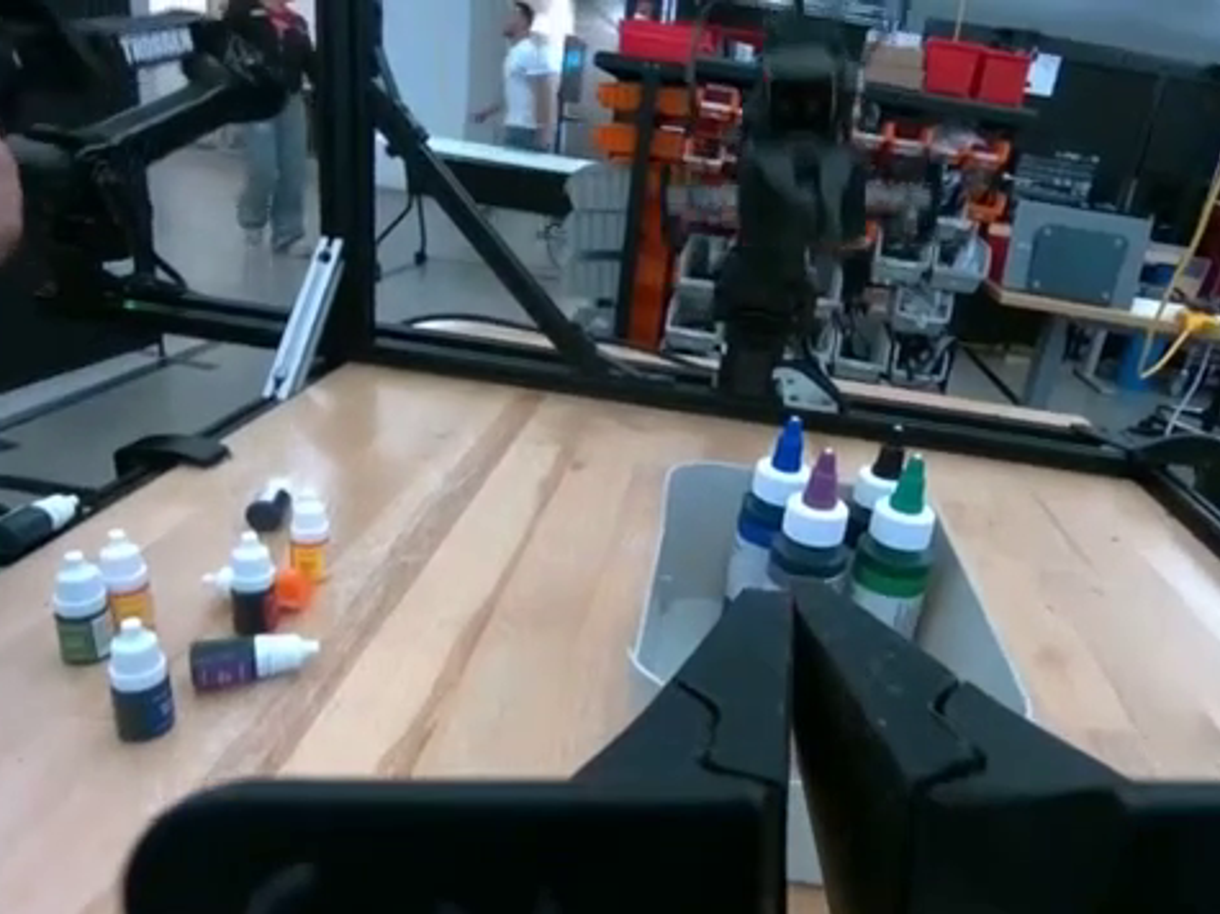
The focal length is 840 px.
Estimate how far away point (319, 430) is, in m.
0.597
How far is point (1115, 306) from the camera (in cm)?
216.0
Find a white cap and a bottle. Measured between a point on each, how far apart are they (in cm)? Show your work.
White cap: pixel (80, 589), depth ≈ 33.6 cm
Bottle: pixel (892, 550), depth ≈ 36.7 cm
Offset across the image ≈ 33.7 cm
Depth offset = 36.7 - 33.6 = 3.1 cm
Straight-line distance = √(offset across the image² + depth offset²) = √(33.7² + 3.1²) = 33.8 cm
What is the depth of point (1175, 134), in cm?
387.8
